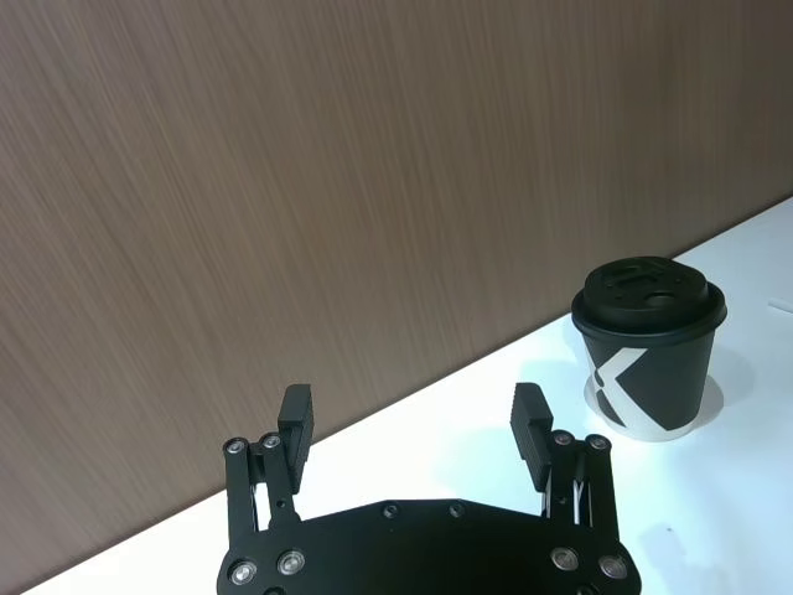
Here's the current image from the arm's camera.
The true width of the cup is 83 mm.
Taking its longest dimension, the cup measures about 124 mm.
